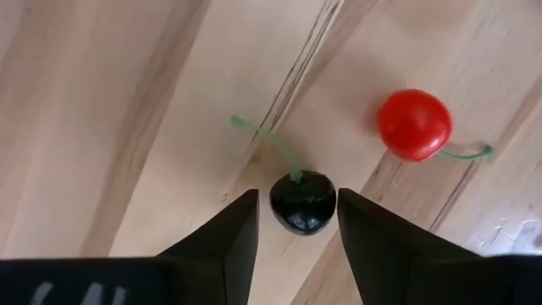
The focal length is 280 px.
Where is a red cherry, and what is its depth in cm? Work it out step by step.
Position in the image: (415, 118)
Edges: (388, 98), (438, 149)
Span in the image = √((438 - 388)² + (149 - 98)²) = 71 px
True span ≈ 2.5 cm
Distance = focal length × true span / span in the image = 280 × 2.5 / 71 = 9.9 cm
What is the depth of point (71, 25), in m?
0.100
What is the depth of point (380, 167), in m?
0.115
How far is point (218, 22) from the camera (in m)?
0.100
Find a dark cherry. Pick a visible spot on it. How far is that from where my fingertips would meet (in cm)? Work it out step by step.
Where the fingertips would meet: pixel (303, 199), depth ≈ 10.9 cm
Dark cherry: pixel (303, 200), depth ≈ 10.1 cm
Forward = object depth - fingertip depth = 10.1 - 10.9 = -0.8 cm
Right of the fingertips ≈ -0.1 cm
Down from the fingertips ≈ -0.1 cm
Straight-line distance = √(forward² + right² + down²) = √((-0.8)² + (-0.1)² + (-0.1)²) = 0.8 cm
